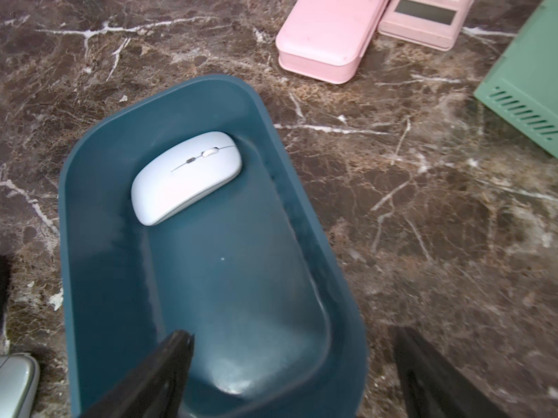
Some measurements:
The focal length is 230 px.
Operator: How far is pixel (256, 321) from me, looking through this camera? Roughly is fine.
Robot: Approximately 8 in.
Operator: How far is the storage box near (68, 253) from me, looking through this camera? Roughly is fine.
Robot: Approximately 7 in.
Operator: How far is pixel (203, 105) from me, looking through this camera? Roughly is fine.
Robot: Approximately 8 in.
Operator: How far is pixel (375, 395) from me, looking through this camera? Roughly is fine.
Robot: Approximately 7 in.
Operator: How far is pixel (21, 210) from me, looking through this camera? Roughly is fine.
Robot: Approximately 11 in.
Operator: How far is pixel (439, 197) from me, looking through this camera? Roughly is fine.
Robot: Approximately 8 in.
